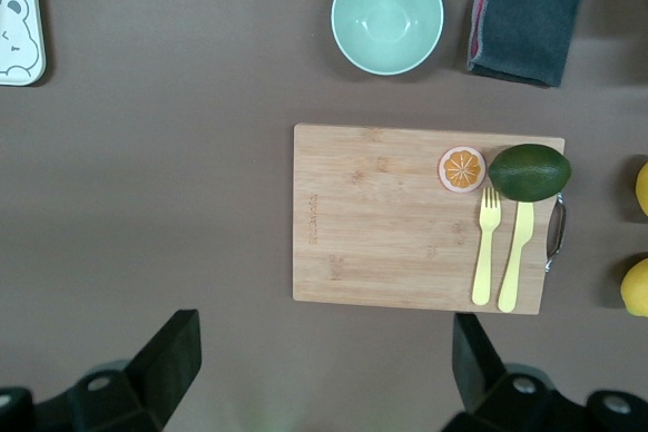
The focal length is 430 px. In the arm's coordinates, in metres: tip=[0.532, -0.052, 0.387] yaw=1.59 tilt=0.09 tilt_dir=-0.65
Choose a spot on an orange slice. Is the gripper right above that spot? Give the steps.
Orange slice: pixel (461, 167)
Going straight down, the gripper lands at: (364, 157)
Error right in the image ≈ 0.118 m
Error up in the image ≈ -0.011 m
Image right, in the arm's axes = (cos(yaw), sin(yaw)) = (cos(1.59), sin(1.59)) = (-0.019, 1.000)
Image up, in the arm's axes = (-sin(yaw), cos(yaw)) = (-1.000, -0.019)
Move = error right × image right + error up × image up = 0.118 × (-0.019, 1.000) + (-0.011) × (-1.000, -0.019) = (0.009, 0.118) m
Goal = tip + move = (0.532, -0.052) + (0.009, 0.118) = (0.541, 0.066) m
Length of the move = √(0.009² + 0.118²) = 0.118 m
Lined up (within 0.02 m)? 0.118 ≥ 0.02, so no
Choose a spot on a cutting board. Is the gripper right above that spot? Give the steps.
Cutting board: pixel (384, 237)
Going straight down, the gripper lands at: (364, 157)
Error right in the image ≈ 0.025 m
Error up in the image ≈ -0.104 m
Image right, in the arm's axes = (cos(yaw), sin(yaw)) = (cos(1.59), sin(1.59)) = (-0.019, 1.000)
Image up, in the arm's axes = (-sin(yaw), cos(yaw)) = (-1.000, -0.019)
Move = error right × image right + error up × image up = 0.025 × (-0.019, 1.000) + (-0.104) × (-1.000, -0.019) = (0.104, 0.027) m
Goal = tip + move = (0.532, -0.052) + (0.104, 0.027) = (0.636, -0.025) m
Length of the move = √(0.104² + 0.027²) = 0.107 m
Lined up (within 0.02 m)? 0.107 ≥ 0.02, so no
